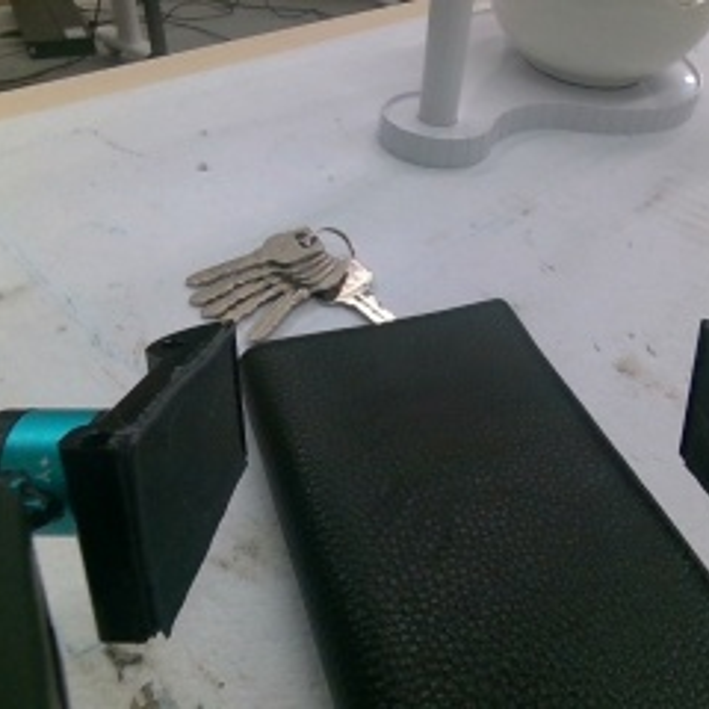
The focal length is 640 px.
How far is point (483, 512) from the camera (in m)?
0.16
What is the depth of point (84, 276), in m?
0.24
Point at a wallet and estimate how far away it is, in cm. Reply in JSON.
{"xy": [509, 586], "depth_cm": 14.9}
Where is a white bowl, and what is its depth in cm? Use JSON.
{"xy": [601, 42], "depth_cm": 34.4}
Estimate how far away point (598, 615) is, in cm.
14.6
